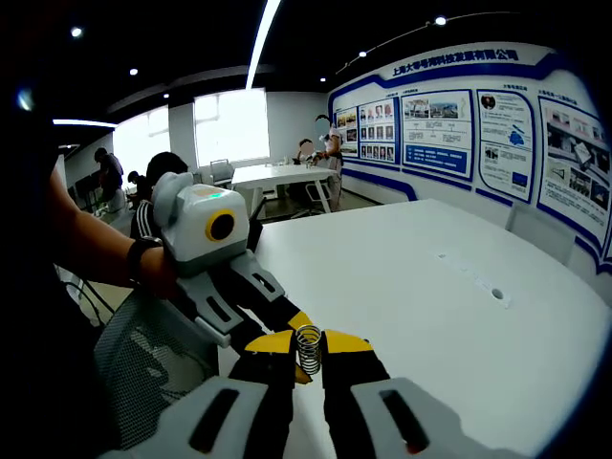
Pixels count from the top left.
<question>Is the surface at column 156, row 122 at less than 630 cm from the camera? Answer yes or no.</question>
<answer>Yes.</answer>
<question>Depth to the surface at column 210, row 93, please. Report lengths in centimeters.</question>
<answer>325.8 cm.</answer>
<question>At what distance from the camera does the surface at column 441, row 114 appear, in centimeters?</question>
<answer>Its depth is about 170.5 cm.</answer>
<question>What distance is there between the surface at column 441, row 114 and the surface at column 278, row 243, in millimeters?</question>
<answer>My estimate is 2490 mm.</answer>
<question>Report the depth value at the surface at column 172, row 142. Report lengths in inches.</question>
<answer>Maybe 136.9 in.</answer>
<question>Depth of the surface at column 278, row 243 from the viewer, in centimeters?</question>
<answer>The surface at column 278, row 243 sits about 63.3 cm away.</answer>
